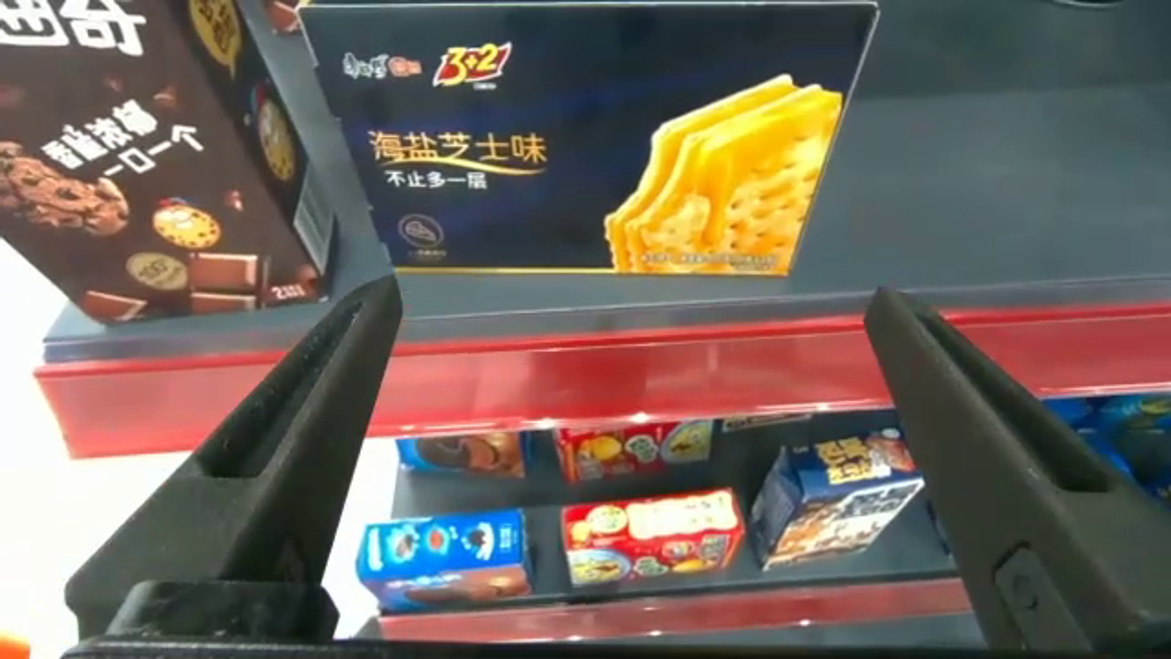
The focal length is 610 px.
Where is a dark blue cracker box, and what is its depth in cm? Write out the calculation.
Pixel: (436, 561)
Endpoints: (357, 569), (526, 554)
Size in pixels = sqrt((526 - 357)^2 + (569 - 554)^2) = 170 px
Physical size: about 14.0 cm
Distance = focal length * physical size / size in pixels = 610 * 14.0 / 170 = 50.2 cm
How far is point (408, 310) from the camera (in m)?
0.243
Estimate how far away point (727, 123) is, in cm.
18.8
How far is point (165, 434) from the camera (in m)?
0.248
